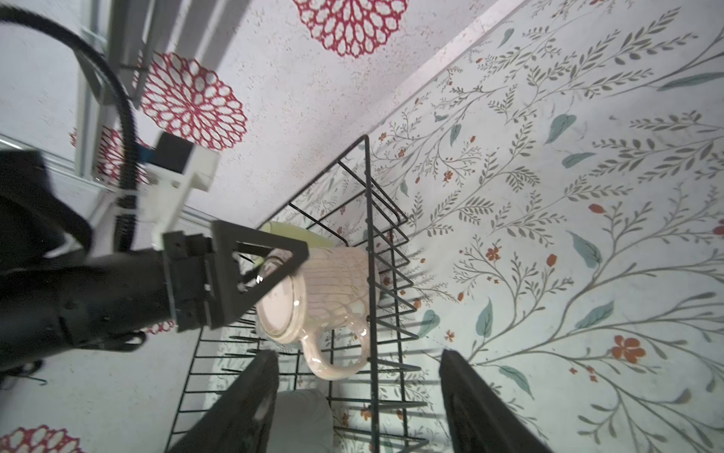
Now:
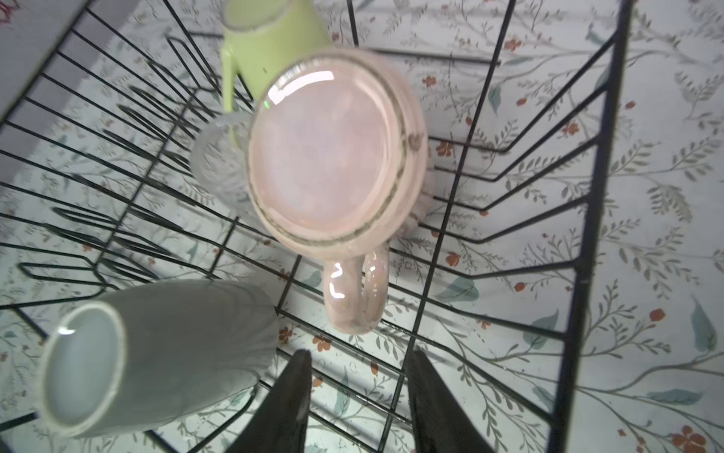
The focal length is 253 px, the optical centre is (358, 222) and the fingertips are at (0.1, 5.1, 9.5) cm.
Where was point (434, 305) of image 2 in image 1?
[417, 343]
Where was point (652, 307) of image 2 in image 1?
[546, 256]
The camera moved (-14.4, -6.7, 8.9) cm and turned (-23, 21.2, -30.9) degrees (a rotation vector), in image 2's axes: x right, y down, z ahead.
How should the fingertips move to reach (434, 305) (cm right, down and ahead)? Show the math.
In image 1: (417, 343)
Lens distortion: small
Without the rotation = (417, 343) rotated by (23, -21.2, 30.9) degrees = (285, 225)
Disparity in x = 285 - 434 = -149 px
Pixels from centre = 285 - 358 = -73 px
Depth = (focal length * move right - pixels from centre * move ahead) / disparity = (253 * (-14.4) - (-73) * 8.9) / (-149) = (-3643.2 - (-649.7)) / (-149) = -2993.5 / (-149) = 20.1 cm
Right of the camera: about 6.0 cm
Down from the camera: about 6.2 cm
From the fingertips = (right, down, depth) - fingertips = (6.0, 6.2, 20.1) - (0.1, 5.1, 9.5) = (5.9, 1.1, 10.6) cm
Would closing now pinch that exact spot? no
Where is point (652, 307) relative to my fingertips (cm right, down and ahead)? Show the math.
In image 1: (546, 256)
Lens distortion: small
Without the rotation = (546, 256) rotated by (23, -21.2, 30.9) degrees = (417, 213)
Disparity in x = 417 - 652 = -235 px
Pixels from centre = 417 - 358 = 59 px
Depth = (focal length * move right - pixels from centre * move ahead) / disparity = (253 * (-14.4) - 59 * 8.9) / (-235) = (-3643.2 - 525.1) / (-235) = -4168.3 / (-235) = 17.7 cm
Right of the camera: about 20.6 cm
Down from the camera: about 5.6 cm
From the fingertips = (right, down, depth) - fingertips = (20.6, 5.6, 17.7) - (0.1, 5.1, 9.5) = (20.5, 0.5, 8.2) cm
Would closing now pinch that exact spot? no
